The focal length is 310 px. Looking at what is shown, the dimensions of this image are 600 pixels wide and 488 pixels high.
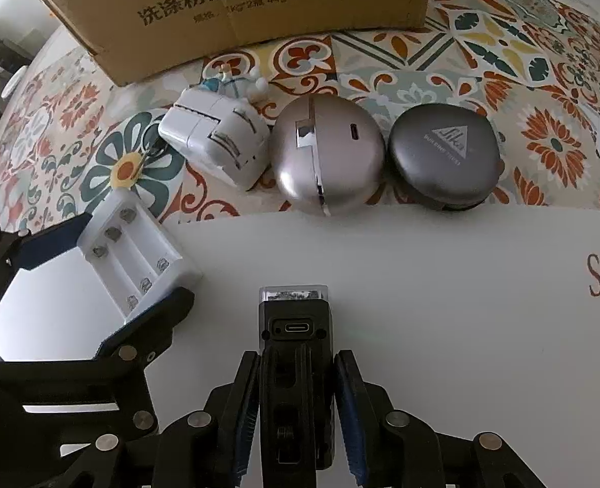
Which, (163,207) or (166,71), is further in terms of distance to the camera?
(166,71)

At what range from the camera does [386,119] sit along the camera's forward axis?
15.7 cm

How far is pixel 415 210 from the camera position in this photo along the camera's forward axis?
14.1 cm

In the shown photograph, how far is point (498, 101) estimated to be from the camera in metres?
0.152

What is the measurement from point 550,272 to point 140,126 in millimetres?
264

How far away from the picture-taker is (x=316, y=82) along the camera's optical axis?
0.171 m

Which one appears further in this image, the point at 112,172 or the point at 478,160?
the point at 112,172

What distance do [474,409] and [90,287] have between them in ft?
0.726

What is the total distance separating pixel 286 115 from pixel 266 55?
91 mm

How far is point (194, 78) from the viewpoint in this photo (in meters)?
0.192

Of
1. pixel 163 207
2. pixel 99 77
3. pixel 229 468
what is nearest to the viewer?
pixel 229 468

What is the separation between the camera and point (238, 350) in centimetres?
13.6

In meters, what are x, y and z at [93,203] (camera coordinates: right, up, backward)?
(-0.138, 0.032, -0.177)

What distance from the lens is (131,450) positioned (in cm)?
5.9

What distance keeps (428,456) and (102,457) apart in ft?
0.253

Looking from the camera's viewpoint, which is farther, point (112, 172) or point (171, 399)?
point (112, 172)

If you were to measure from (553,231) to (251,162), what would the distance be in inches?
6.28

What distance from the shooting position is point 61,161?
7.84 inches

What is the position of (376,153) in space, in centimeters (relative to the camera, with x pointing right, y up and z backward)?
(3.2, 3.9, -12.6)

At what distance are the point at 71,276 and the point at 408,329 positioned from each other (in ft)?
0.668

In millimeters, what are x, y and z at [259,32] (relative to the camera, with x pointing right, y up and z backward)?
(-26, 144, -175)

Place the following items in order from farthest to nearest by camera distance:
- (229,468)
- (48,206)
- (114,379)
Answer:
(48,206)
(114,379)
(229,468)

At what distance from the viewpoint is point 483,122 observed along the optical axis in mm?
122
